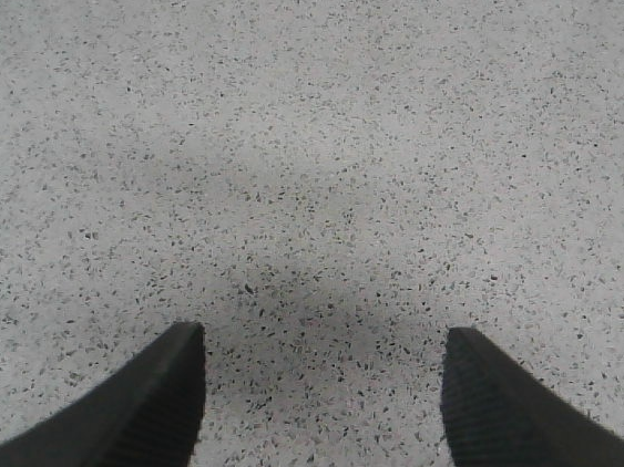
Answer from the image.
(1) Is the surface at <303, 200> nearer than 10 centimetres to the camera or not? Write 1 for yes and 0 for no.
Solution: 0
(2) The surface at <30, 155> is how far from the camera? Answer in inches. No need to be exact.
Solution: That's 12 inches.
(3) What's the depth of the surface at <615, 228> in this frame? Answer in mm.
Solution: About 275 millimetres from the camera.
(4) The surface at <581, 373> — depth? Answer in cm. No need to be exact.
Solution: I'd estimate 24 centimetres.
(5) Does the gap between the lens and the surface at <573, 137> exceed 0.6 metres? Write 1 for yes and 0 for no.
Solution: 0
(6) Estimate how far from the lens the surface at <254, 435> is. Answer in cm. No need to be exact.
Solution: Roughly 23 centimetres from the viewpoint.
